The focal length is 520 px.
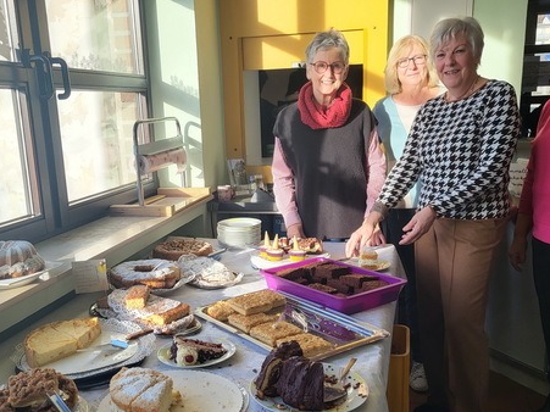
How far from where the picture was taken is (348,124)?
2.12 meters

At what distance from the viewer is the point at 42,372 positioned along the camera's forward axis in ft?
3.21

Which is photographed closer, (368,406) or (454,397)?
(368,406)

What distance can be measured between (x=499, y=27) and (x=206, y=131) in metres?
1.74

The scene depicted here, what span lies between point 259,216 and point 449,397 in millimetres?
1444

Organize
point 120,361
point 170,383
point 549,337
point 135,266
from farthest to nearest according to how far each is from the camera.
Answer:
1. point 549,337
2. point 135,266
3. point 120,361
4. point 170,383

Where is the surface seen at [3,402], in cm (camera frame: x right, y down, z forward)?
(-48, 35, 91)

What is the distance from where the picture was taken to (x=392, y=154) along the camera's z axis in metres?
2.43

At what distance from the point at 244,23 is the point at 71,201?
169cm

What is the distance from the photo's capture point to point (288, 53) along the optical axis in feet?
10.5

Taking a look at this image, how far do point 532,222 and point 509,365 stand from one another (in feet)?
3.08

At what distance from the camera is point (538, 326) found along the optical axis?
237 centimetres

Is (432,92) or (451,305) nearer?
(451,305)

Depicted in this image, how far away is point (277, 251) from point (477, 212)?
675 millimetres

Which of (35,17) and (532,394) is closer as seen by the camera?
(35,17)

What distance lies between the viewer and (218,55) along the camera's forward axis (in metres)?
3.27

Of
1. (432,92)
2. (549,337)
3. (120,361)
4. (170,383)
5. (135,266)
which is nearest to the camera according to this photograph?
(170,383)

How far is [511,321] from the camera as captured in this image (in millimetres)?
2467

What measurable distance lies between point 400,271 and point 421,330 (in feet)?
1.01

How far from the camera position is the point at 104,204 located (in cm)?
227

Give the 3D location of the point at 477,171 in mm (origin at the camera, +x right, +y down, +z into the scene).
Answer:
(622, -107, 1630)

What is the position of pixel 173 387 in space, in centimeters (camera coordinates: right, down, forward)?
(-21, 37, 106)

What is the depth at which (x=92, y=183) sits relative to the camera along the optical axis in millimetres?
2296
